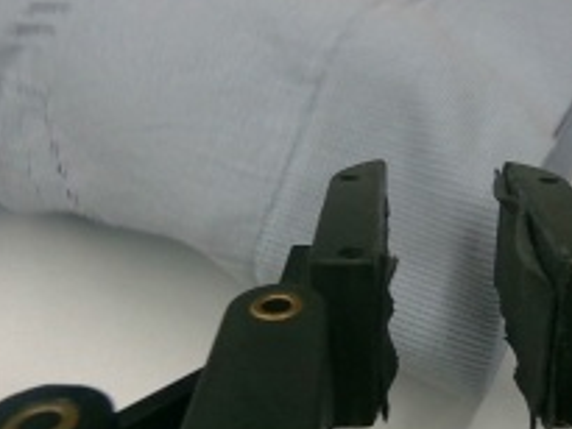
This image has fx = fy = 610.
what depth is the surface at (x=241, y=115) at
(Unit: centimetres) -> Estimated at 16.1 cm.
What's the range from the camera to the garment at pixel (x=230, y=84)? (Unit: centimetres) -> That's 16.3 cm.
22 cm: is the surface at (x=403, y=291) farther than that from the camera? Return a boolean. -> false
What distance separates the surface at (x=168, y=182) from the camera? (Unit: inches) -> About 6.5 in.
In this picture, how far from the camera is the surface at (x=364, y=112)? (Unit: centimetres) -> It's roughly 15.0 cm from the lens.
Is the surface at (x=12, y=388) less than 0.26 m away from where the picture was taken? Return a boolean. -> true
